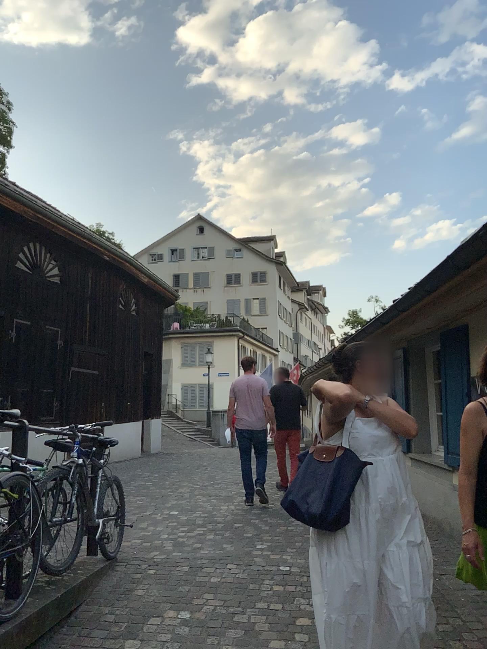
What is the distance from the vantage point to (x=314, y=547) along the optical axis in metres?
2.32

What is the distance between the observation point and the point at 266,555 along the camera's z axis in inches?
178

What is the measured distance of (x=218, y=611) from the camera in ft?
11.5

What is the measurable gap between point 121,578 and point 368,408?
267 cm

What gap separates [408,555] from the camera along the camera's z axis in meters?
2.30

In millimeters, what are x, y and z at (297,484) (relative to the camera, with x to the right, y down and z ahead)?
(232, 718, 2408)

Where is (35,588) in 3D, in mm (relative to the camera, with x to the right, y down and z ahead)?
(-1218, 1548, 3160)

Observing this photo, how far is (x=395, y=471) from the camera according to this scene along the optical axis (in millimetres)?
2387

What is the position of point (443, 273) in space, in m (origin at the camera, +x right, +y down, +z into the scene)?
(1.55, -0.38, 4.22)

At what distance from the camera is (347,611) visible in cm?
223

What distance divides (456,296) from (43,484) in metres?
3.49

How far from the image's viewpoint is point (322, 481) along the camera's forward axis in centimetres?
230

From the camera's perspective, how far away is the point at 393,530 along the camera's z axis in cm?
233

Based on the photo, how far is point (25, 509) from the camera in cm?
298

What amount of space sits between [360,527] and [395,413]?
51 centimetres
